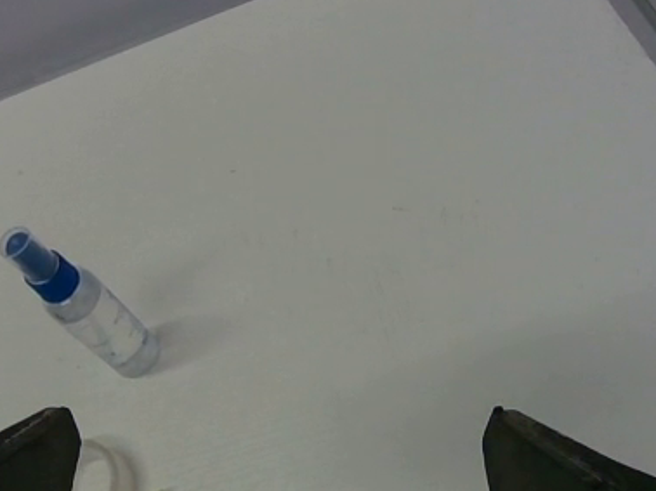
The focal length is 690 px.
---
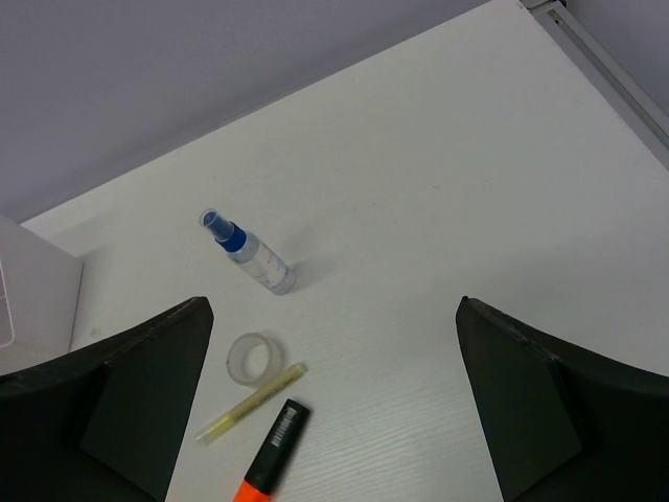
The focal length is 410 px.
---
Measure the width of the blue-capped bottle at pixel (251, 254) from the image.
2.9 cm or so.

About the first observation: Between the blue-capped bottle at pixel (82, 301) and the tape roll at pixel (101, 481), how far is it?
It's about 11.1 cm.

